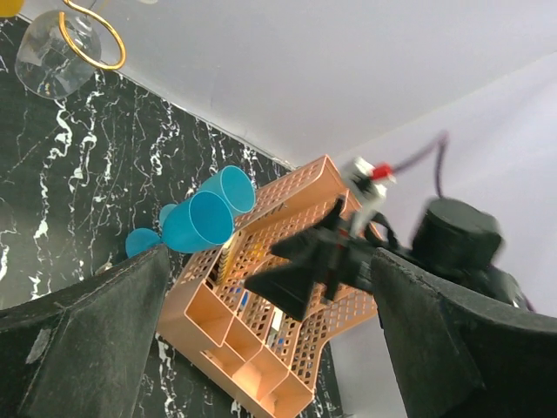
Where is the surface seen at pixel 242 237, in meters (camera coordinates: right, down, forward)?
(-0.067, 0.059, 0.774)

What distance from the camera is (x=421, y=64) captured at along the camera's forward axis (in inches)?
32.10

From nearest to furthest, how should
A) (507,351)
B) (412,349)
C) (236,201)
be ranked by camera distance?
(507,351), (412,349), (236,201)

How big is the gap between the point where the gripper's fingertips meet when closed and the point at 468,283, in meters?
0.253

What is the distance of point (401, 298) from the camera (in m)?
0.111

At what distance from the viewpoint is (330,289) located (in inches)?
14.39

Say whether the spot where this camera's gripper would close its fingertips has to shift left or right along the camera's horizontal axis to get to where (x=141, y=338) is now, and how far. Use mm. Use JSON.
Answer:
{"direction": "left", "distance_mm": 44}

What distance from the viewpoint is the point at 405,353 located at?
108 mm

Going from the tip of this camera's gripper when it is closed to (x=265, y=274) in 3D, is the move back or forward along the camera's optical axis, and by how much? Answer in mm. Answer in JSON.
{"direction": "forward", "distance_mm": 207}

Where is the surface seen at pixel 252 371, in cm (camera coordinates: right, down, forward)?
(-3.6, 29.7, 63.1)

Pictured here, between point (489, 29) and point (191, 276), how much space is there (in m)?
0.822

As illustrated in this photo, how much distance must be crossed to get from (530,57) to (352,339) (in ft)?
2.773

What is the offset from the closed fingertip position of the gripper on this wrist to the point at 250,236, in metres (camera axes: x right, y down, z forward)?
(-0.048, 0.038, 0.624)

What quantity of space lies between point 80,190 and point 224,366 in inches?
14.72

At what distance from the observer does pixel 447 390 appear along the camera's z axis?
82 mm

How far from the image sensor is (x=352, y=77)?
0.832 metres

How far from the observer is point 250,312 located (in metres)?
0.682

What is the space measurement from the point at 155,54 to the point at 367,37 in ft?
1.479

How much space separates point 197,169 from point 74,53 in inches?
16.17

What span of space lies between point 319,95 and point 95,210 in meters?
0.606

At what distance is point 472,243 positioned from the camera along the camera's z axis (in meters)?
0.295

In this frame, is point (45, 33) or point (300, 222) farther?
point (300, 222)

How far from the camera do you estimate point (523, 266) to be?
2.356 feet

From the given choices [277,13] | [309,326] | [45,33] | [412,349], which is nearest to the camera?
[412,349]

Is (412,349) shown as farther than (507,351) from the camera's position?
Yes

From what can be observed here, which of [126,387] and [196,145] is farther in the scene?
[196,145]

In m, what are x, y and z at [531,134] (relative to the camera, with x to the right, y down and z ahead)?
(0.599, -0.178, 0.779)
